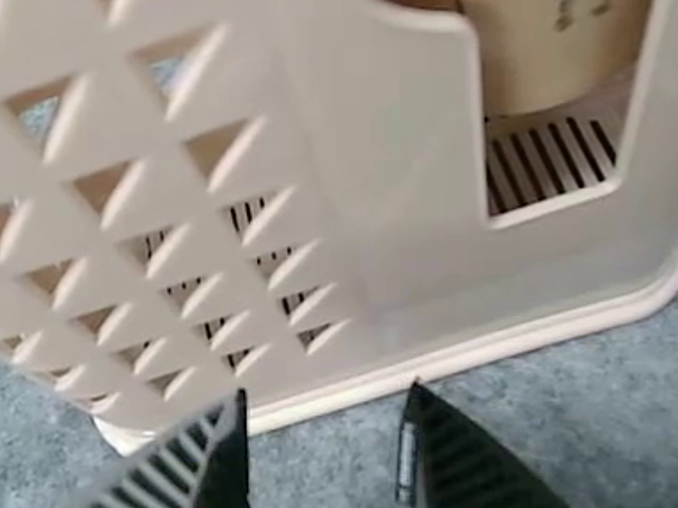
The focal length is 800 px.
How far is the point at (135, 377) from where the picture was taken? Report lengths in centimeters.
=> 15.6
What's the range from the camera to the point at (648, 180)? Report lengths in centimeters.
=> 13.9
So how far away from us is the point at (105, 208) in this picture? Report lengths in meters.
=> 0.111
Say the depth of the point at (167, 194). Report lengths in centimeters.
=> 10.9
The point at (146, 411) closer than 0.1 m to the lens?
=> No.
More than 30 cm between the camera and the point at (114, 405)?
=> No.
